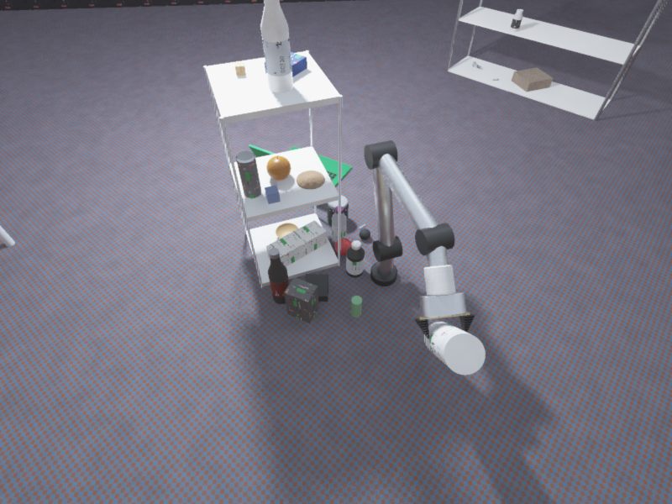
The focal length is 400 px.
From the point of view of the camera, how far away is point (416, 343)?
1.218 m

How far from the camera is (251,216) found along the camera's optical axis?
1.118 meters

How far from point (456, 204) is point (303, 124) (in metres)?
0.897

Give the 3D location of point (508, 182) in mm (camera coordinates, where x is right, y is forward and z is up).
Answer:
(751, 1726, 301)

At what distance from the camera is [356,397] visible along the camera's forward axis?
1.109m

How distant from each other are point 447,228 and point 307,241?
0.539m

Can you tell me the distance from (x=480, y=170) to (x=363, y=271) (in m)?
0.800

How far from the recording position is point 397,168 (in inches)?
42.92

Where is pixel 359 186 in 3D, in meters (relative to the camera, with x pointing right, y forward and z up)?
(0.103, 1.711, 0.284)

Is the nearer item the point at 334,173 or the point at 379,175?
the point at 379,175

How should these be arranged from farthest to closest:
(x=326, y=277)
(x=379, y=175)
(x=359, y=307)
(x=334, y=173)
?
(x=334, y=173)
(x=326, y=277)
(x=359, y=307)
(x=379, y=175)

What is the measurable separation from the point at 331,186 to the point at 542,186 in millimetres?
1040

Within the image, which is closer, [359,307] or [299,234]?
[359,307]

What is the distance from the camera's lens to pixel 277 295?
1.275 metres

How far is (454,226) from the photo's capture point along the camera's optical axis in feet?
5.087

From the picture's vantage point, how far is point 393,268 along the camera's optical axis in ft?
4.488

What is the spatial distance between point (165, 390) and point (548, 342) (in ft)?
3.762

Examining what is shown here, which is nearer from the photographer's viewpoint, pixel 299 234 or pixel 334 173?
pixel 299 234

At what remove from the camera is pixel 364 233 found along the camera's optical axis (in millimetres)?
1472

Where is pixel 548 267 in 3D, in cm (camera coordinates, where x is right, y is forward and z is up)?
(75.6, 141.5, -5.5)

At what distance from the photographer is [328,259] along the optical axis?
1.419 metres

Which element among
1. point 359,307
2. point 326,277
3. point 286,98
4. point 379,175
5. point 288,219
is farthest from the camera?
point 288,219

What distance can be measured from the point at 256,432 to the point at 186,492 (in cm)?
20.4
